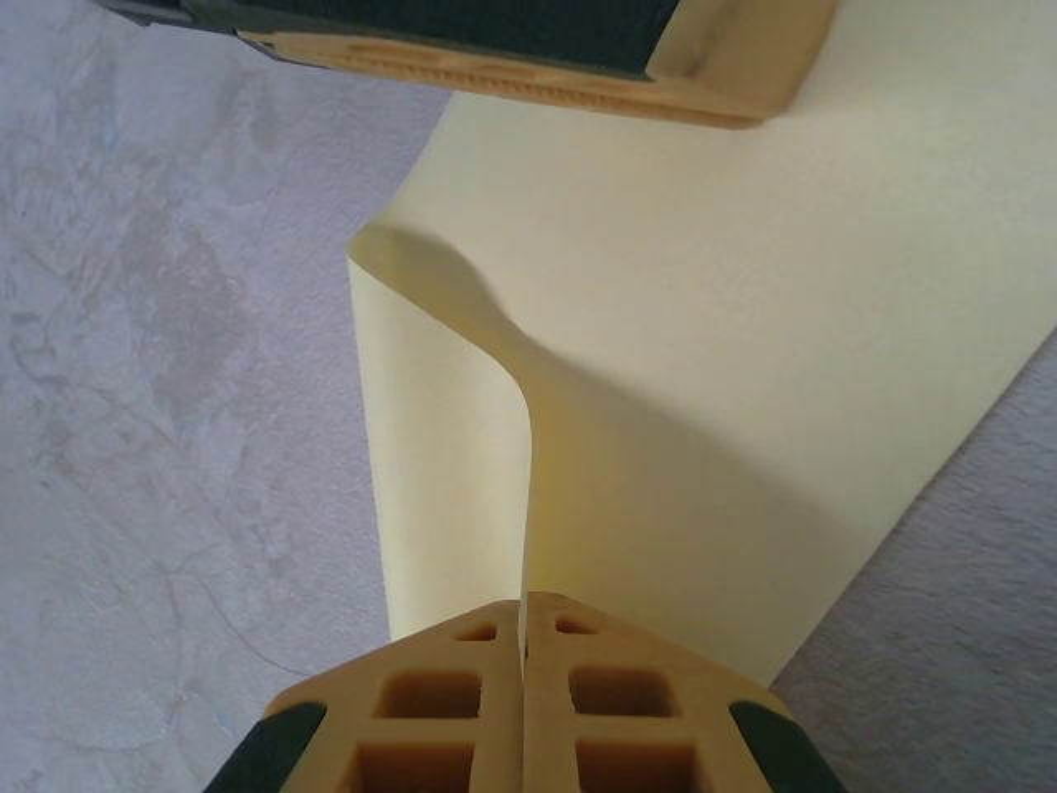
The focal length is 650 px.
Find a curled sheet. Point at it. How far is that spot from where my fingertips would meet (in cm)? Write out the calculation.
Where the fingertips would meet: pixel (529, 627), depth ≈ 9.4 cm
Curled sheet: pixel (673, 359), depth ≈ 9.2 cm
Forward = object depth − fingertip depth = 9.2 − 9.4 = -0.2 cm
Right of the fingertips ≈ 2.0 cm
Down from the fingertips ≈ -3.9 cm
Distance = √(forward² + right² + down²) = √((-0.2)² + 2.0² + (-3.9)²) = 4.4 cm
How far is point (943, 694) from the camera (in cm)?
7.3
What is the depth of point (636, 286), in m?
0.096
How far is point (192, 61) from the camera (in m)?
0.173
